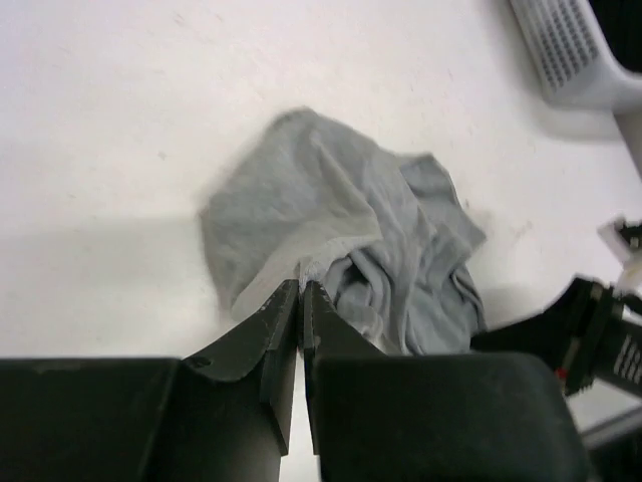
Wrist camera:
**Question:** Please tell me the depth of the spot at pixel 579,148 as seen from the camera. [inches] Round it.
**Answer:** Approximately 22 inches.

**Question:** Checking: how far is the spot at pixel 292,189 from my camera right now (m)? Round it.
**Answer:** 0.34 meters from the camera.

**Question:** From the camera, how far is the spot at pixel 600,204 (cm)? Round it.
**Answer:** Its depth is about 55 centimeters.

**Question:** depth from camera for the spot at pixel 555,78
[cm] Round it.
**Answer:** That's 55 centimeters.

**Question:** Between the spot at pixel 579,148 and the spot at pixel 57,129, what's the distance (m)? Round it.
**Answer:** I'd say 0.65 meters.

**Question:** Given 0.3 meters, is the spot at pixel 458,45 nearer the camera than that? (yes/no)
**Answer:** No.

